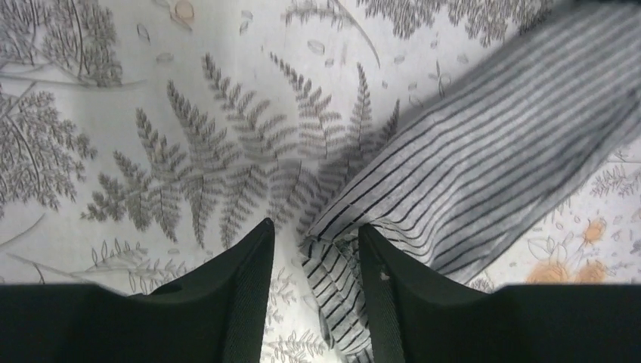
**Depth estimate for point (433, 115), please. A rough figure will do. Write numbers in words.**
Seventeen centimetres

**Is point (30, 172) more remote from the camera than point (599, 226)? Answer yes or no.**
No

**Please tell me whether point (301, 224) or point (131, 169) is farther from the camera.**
Point (301, 224)

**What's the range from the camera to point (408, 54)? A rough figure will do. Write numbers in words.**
Seventeen centimetres

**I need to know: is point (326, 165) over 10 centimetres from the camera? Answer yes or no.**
Yes

